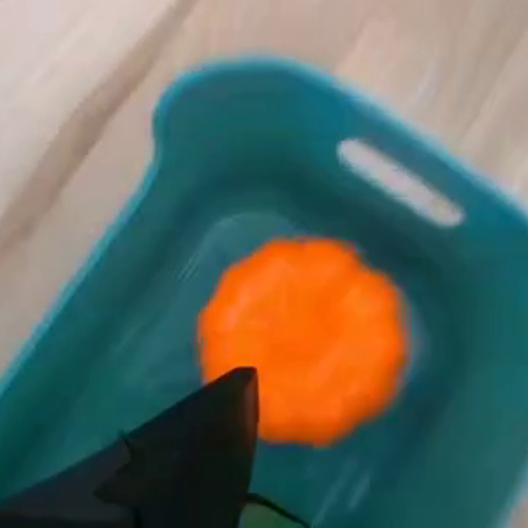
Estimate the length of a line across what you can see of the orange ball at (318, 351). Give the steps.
Real span ≈ 5.8 cm
Endpoints: (231, 264), (379, 412)
Span in pixels = sqrt((379 - 231)^2 + (412 - 264)^2) = 209 px
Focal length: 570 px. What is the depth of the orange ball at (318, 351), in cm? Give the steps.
Depth = focal length * real span / span in pixels = 570 * 5.8 / 209 = 15.8 cm
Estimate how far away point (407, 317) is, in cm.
18.4
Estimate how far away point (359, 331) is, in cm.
15.6
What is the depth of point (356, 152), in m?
0.160
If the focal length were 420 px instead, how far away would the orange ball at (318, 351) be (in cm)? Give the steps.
Depth = focal length * real span / span in pixels = 420 * 5.8 / 209 = 11.7 cm
